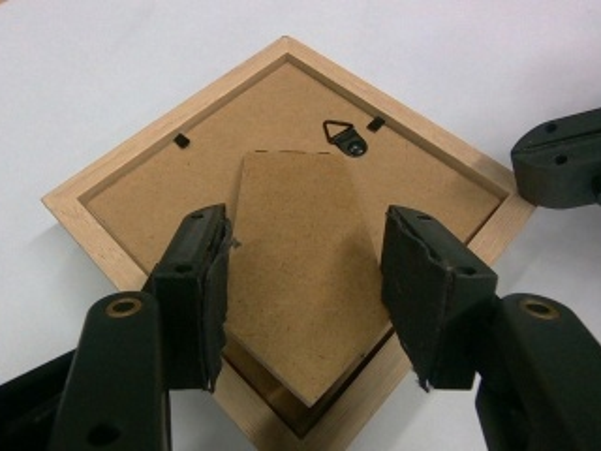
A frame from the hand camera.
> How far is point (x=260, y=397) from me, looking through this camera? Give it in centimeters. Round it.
~10 cm.
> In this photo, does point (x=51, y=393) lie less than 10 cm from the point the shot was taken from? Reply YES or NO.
YES.
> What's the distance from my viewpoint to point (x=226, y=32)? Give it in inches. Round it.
~9 in.
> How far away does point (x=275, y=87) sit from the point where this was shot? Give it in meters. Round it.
~0.17 m.
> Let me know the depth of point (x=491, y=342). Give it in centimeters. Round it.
~7 cm.
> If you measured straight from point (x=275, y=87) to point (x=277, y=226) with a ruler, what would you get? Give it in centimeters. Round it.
~8 cm.
